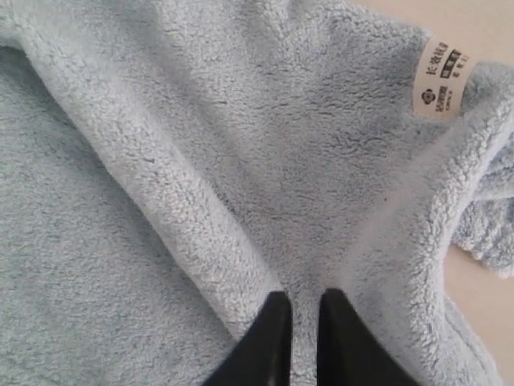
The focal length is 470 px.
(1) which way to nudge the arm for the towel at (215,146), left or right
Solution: left
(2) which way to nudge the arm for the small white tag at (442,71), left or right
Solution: right
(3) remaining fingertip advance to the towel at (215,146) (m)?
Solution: about 0.115m
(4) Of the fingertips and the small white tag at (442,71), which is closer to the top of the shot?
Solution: the small white tag at (442,71)
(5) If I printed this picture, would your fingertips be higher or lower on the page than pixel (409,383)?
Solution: higher
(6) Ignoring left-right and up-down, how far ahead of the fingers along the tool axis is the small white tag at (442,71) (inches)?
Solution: about 4.0in
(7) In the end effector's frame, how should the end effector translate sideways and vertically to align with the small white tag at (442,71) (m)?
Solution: right: 0.057m / up: 0.052m
